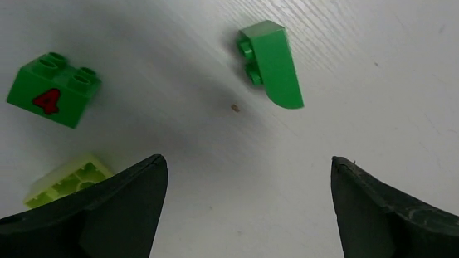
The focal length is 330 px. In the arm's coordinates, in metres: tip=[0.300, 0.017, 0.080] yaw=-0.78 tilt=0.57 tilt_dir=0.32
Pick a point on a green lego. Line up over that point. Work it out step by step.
Green lego: at (52, 90)
Where the gripper would land: (222, 113)
Offset right in the picture ~ -0.085 m
Offset up in the picture ~ 0.030 m
Picture right, in the arm's axes = (cos(yaw), sin(yaw)) = (cos(-0.78), sin(-0.78)) = (0.711, -0.703)
Picture up, in the arm's axes = (-sin(yaw), cos(yaw)) = (0.703, 0.711)
Move = offset right * picture right + offset up * picture up = -0.085 * (0.711, -0.703) + 0.030 * (0.703, 0.711) = (-0.039, 0.081) m
New position = tip + move = (0.300, 0.017) + (-0.039, 0.081) = (0.261, 0.098) m
Length of the move = sqrt((-0.039)**2 + 0.081**2) = 0.090 m
Lined up to begin with (within 0.02 m)? 0.090 >= 0.02, so no
